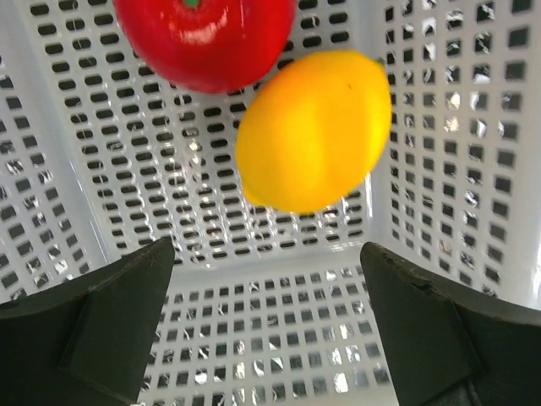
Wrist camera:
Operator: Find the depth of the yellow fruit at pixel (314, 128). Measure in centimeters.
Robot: 14.1 centimeters.
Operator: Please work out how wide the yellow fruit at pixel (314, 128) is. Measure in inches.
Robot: 2.7 inches.
